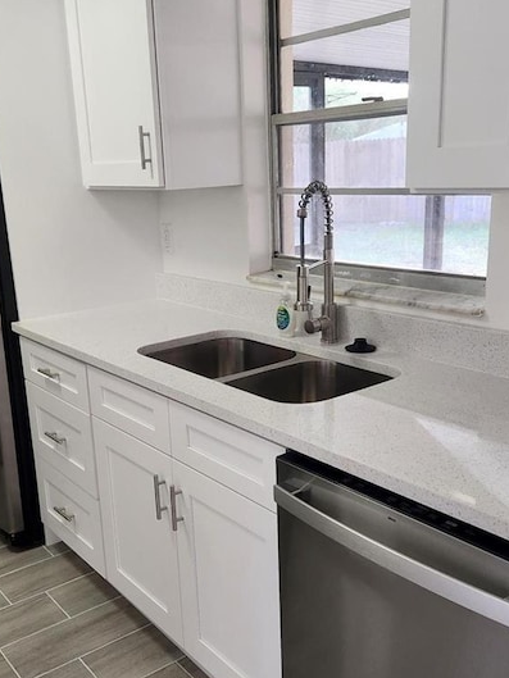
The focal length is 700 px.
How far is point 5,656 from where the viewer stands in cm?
215

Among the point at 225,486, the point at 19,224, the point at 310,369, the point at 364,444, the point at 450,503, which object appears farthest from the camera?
the point at 19,224

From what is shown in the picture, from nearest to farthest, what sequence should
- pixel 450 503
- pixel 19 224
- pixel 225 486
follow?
pixel 450 503, pixel 225 486, pixel 19 224

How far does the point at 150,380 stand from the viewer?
1.85 m

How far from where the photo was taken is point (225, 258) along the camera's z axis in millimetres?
2636

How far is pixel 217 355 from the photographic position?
2387 mm

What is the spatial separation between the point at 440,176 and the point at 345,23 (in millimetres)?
1029

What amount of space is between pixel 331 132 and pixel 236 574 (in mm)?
1411

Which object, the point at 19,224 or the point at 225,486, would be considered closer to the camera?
the point at 225,486

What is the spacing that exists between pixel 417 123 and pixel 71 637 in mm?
1849

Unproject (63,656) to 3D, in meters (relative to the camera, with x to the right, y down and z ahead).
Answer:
(-0.59, 0.99, 2.14)

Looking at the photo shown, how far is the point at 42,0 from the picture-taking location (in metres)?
2.48

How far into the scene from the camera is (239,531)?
1.66 meters

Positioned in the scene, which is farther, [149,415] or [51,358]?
[51,358]

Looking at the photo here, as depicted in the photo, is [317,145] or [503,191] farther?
[317,145]

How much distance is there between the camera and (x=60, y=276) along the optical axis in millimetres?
2701

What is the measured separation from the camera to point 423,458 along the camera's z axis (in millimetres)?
1294

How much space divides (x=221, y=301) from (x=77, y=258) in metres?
0.60

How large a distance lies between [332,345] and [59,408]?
100 centimetres

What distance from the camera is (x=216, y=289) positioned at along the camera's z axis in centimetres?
265

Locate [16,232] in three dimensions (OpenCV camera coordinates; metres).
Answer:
(-0.87, -0.39, 2.54)

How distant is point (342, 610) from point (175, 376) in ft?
2.51

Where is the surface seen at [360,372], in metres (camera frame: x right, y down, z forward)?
(0.29, 0.09, 1.96)
